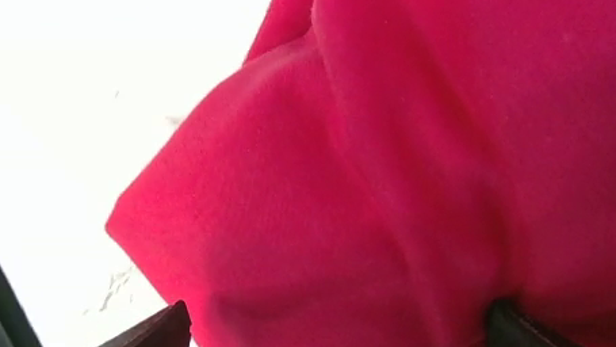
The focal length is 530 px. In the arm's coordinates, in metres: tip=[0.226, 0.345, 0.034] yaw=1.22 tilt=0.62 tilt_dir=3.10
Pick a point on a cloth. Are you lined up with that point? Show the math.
Cloth: pixel (474, 113)
Spot straight below the gripper: (337, 320)
Gap right in the image ~ 0.034 m
Gap up in the image ~ 0.056 m
Image right, in the arm's axes = (cos(yaw), sin(yaw)) = (cos(1.22), sin(1.22)) = (0.344, 0.939)
Image up, in the arm's axes = (-sin(yaw), cos(yaw)) = (-0.939, 0.344)
Move = gap right * image right + gap up * image up = 0.034 * (0.344, 0.939) + 0.056 * (-0.939, 0.344) = (-0.041, 0.051) m
Goal = tip + move = (0.226, 0.345) + (-0.041, 0.051) = (0.185, 0.396) m
Length of the move = sqrt((-0.041)**2 + 0.051**2) = 0.065 m
Lined up (within 0.02 m)? 0.065 >= 0.02, so no
